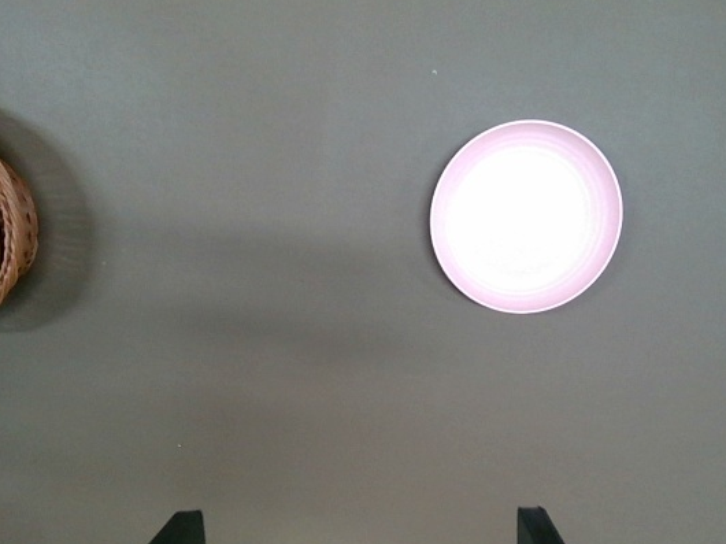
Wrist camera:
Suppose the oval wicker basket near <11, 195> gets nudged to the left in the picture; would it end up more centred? no
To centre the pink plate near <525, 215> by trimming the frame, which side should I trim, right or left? left
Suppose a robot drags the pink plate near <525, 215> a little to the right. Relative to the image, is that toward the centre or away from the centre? away from the centre
